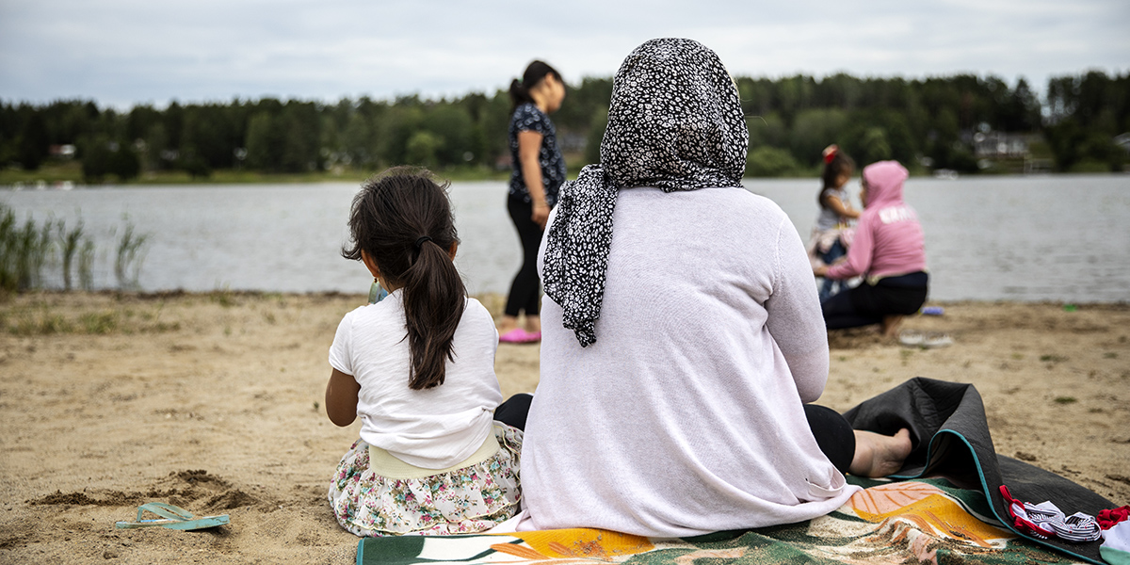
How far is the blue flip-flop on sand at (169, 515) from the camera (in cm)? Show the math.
Endpoints: (120, 521), (227, 524)
True size ≈ 32.2 cm
Apparent size = √((227 − 120)² + (524 − 521)²) = 107 px
Focal length ≈ 790 px
Depth = focal length × true size / apparent size = 790 × 32.2 / 107 = 237.7 cm
